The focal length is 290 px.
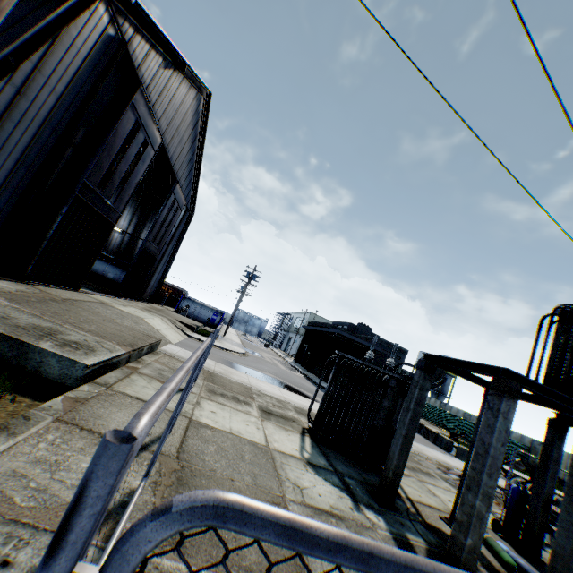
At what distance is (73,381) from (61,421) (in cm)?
154

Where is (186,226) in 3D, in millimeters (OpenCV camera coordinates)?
(-11161, -6656, 32031)

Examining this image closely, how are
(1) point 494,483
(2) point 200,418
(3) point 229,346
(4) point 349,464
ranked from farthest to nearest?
(3) point 229,346 → (4) point 349,464 → (2) point 200,418 → (1) point 494,483

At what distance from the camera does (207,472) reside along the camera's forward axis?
16.0ft

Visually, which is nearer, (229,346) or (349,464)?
(349,464)

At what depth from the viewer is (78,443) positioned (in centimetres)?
421

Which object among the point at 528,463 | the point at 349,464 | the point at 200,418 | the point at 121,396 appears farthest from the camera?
the point at 528,463

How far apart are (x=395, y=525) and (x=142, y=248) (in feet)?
75.2

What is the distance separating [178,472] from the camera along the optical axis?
14.9 feet

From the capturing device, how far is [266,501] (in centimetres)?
477

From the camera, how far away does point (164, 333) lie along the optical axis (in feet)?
57.3

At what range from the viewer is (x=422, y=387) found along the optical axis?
710 centimetres

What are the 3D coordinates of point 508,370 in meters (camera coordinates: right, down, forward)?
(4.02, 1.52, 5.20)

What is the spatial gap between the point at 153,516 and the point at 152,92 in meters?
19.3

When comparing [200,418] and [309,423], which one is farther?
[309,423]

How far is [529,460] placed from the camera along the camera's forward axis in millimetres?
32625

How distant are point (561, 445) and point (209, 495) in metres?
11.1

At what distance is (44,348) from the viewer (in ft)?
19.2

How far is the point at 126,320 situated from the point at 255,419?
8.72m

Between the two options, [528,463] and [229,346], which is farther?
[528,463]

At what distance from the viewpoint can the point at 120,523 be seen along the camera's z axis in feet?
9.68

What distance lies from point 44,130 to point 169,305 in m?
44.2

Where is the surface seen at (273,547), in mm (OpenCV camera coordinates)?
(-173, 3473, 3812)
